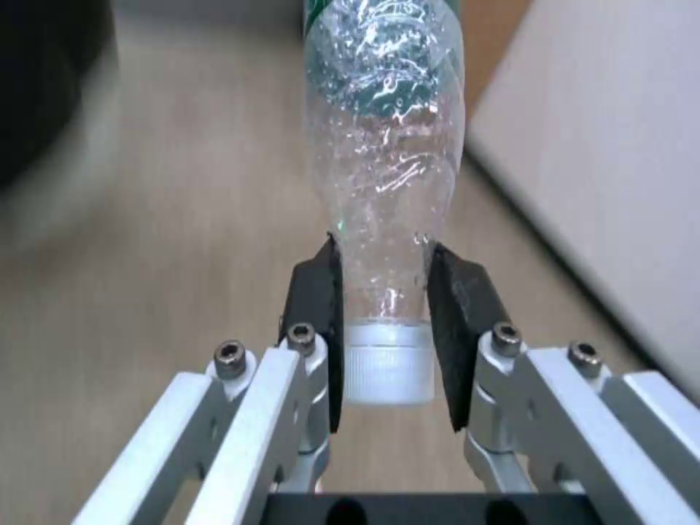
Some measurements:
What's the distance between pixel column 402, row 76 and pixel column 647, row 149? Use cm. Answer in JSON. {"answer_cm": 93.5}
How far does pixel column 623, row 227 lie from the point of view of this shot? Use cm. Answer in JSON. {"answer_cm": 83.4}
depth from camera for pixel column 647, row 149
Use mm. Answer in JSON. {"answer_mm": 784}
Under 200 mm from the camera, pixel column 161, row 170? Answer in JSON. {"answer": false}
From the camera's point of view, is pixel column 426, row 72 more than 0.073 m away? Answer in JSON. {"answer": true}
